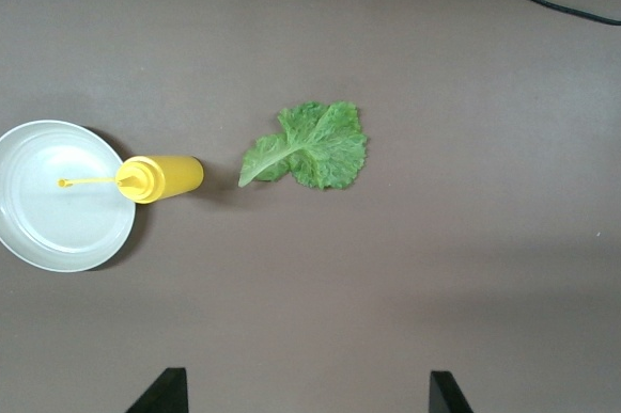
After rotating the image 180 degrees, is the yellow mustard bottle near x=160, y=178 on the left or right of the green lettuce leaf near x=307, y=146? right
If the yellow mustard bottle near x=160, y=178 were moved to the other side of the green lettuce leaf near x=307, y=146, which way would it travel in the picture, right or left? right
